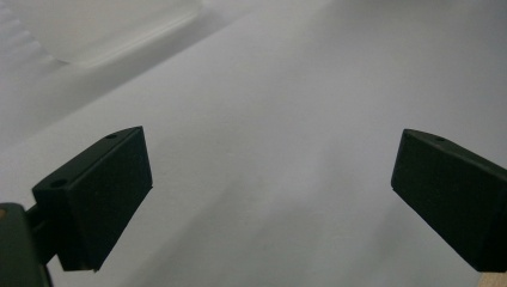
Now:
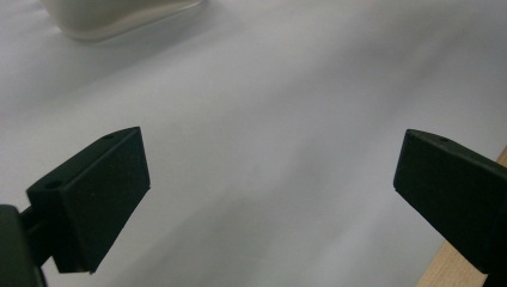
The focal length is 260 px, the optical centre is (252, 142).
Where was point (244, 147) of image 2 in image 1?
[246, 156]
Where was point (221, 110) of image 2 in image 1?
[220, 119]
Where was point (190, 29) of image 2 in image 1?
[183, 39]
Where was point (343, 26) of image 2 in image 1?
[345, 16]
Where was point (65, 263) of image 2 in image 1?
on the gripper
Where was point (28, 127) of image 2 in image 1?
[21, 158]
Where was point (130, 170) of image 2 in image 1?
on the gripper
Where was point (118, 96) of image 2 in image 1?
[112, 116]
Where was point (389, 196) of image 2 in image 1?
hidden
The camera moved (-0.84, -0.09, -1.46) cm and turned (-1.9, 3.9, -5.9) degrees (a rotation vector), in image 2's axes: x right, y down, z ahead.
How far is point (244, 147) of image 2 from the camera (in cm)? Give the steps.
Same point in image 1: (246, 156)
Lens distortion: small
With the camera's turn undone = (246, 156) rotated by (1.9, -3.9, 5.9) degrees = (227, 146)
Disparity in x = 227 - 244 = -17 px
Pixels from centre = 227 - 252 = -25 px
Depth = (focal length * move right - pixels from centre * move ahead) / disparity = (260 * (-0.84) - (-25) * (-1.46)) / (-17) = (-218.4 - 36.5) / (-17) = -254.9 / (-17) = 15.0 cm
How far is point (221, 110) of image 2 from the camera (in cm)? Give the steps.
Same point in image 1: (220, 119)
Lens distortion: small
With the camera's turn undone = (220, 119) rotated by (1.9, -3.9, 5.9) degrees = (205, 106)
Disparity in x = 205 - 221 = -16 px
Pixels from centre = 205 - 252 = -47 px
Depth = (focal length * move right - pixels from centre * move ahead) / disparity = (260 * (-0.84) - (-47) * (-1.46)) / (-16) = (-218.4 - 68.62) / (-16) = -287.02 / (-16) = 17.9 cm
